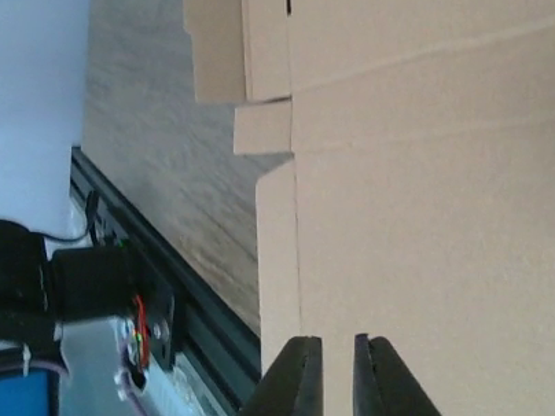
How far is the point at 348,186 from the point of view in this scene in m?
0.236

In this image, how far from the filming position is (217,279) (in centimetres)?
35.8

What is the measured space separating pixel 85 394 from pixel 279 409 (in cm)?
69.5

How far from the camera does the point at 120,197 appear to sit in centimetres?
54.3

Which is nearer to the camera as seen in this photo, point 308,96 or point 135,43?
point 308,96

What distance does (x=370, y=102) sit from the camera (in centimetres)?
22.1

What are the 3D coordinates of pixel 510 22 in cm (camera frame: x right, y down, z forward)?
(7.4, -5.9, 16.2)

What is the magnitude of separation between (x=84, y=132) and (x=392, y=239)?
53.6 cm

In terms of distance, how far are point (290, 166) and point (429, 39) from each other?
0.105 m

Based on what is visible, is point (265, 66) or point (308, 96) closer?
point (308, 96)

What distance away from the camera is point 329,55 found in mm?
244

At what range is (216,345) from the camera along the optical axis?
36.0cm

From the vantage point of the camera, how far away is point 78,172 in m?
0.686

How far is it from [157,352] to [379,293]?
0.258 metres

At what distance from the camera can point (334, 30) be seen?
24.0 cm

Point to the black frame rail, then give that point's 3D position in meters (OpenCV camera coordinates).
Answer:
(204,309), at (-0.049, 0.068, 0.375)

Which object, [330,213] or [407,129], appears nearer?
[407,129]

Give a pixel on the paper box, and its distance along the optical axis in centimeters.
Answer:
(513, 118), 16.3 centimeters

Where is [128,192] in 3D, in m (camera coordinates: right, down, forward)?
(-0.138, -0.015, 0.515)
